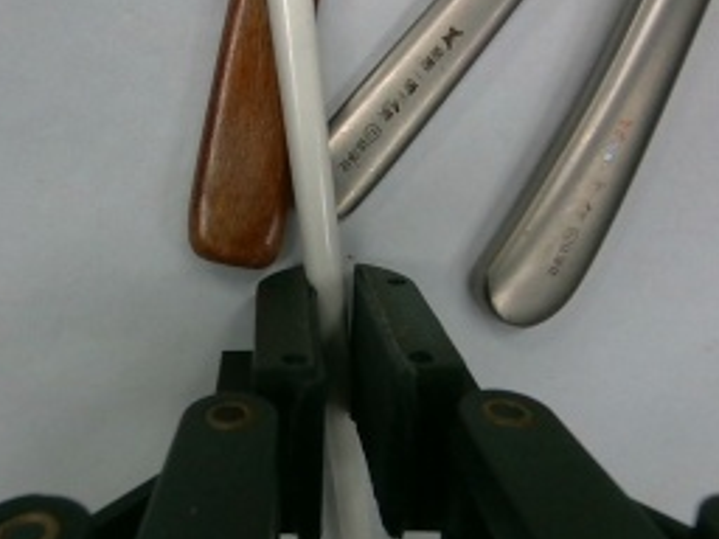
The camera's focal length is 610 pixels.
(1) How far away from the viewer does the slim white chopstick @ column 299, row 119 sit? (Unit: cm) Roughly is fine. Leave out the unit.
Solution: 10
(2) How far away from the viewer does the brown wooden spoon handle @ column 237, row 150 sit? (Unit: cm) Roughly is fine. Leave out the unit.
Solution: 10
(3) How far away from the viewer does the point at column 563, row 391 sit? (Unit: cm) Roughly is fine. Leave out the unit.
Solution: 12
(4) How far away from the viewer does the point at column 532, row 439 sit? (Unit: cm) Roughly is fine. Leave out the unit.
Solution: 7
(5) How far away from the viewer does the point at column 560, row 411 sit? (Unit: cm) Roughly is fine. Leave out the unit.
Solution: 12
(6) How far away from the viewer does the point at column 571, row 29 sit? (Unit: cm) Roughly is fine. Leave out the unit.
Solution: 11
